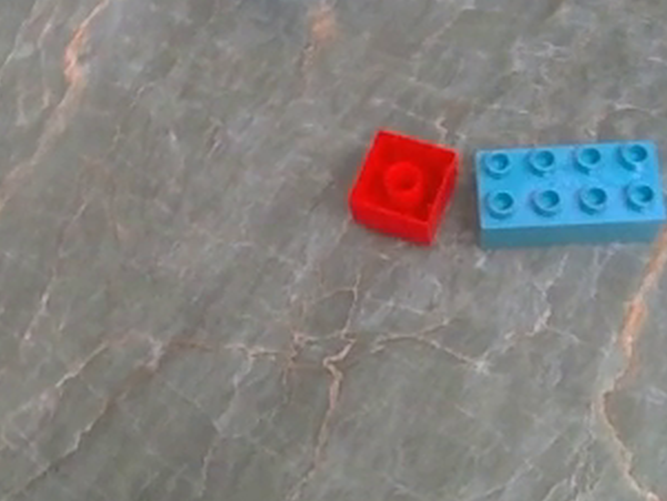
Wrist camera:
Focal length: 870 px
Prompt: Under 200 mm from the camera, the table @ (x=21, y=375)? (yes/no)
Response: no

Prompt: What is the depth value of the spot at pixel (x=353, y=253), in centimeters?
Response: 33.3 cm

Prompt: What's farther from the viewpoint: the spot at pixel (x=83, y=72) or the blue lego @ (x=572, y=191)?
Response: the spot at pixel (x=83, y=72)

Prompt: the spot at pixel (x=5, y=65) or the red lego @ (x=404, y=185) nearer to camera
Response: the red lego @ (x=404, y=185)

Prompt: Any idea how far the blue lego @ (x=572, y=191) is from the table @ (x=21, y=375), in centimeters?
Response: 21.7 cm

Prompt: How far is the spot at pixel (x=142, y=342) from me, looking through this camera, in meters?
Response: 0.330 m

